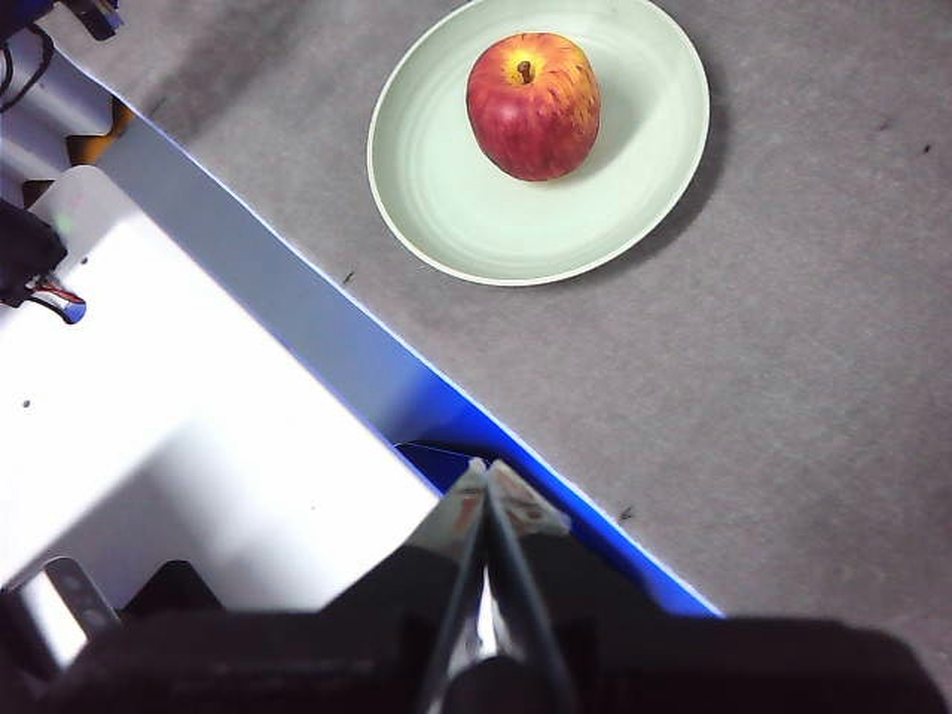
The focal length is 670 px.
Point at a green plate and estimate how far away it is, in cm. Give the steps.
Location: (487, 226)
Edges: (368, 142), (704, 142)
Span in the image = 704 - 368 = 336 px
Real span ≈ 20.1 cm
Distance = focal length · real span / span in the image = 670 · 20.1 / 336 = 40.1 cm
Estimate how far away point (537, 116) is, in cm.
34.1
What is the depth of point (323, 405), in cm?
39.7
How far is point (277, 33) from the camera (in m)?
0.490
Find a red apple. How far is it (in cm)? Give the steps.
Location: (533, 97)
Edges: (467, 107), (600, 107)
Span in the image = 600 - 467 = 133 px
Real span ≈ 7.1 cm
Distance = focal length · real span / span in the image = 670 · 7.1 / 133 = 35.8 cm
